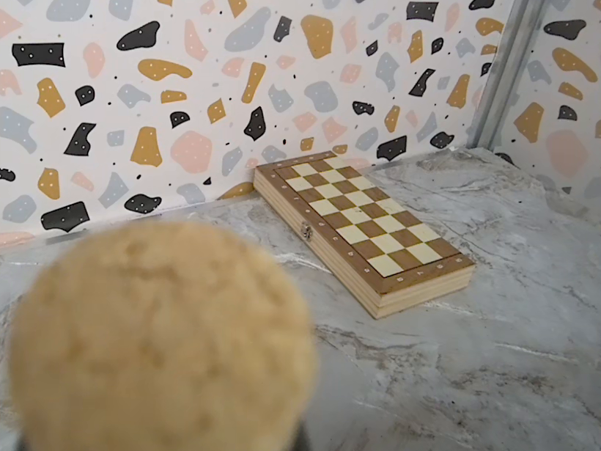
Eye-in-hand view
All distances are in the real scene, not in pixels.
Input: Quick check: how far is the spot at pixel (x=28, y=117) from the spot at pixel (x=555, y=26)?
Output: The straight-line distance between the spot at pixel (x=28, y=117) and the spot at pixel (x=555, y=26) is 723 millimeters.
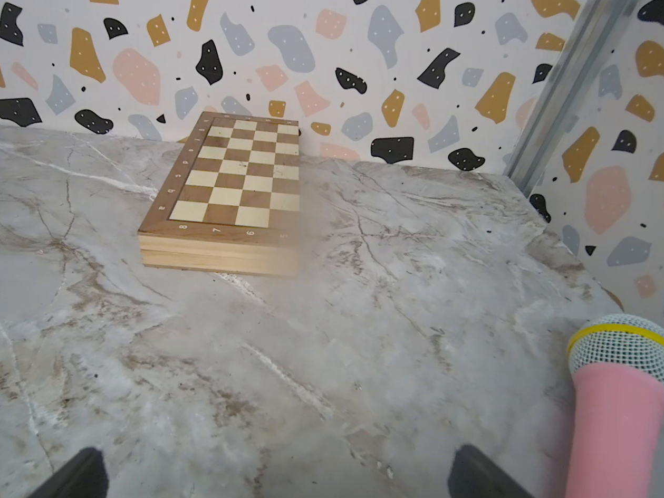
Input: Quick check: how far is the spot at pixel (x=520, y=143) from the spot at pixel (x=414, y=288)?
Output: The straight-line distance between the spot at pixel (x=520, y=143) and the spot at pixel (x=414, y=288) is 314 millimeters.
